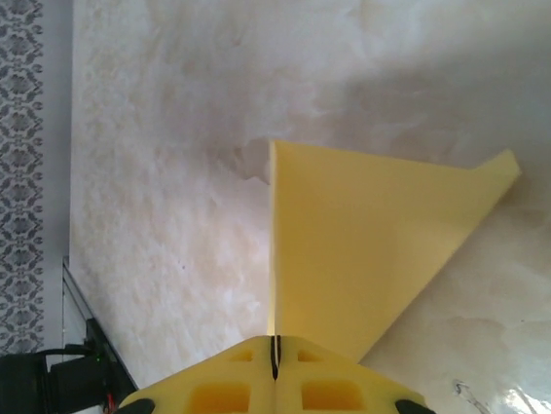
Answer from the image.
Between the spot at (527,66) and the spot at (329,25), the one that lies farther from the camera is the spot at (329,25).
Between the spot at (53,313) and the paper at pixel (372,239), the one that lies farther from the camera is the spot at (53,313).
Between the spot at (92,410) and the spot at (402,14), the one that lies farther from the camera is the spot at (92,410).
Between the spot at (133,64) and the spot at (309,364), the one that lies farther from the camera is the spot at (133,64).
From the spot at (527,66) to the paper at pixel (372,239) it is 7.4 centimetres.
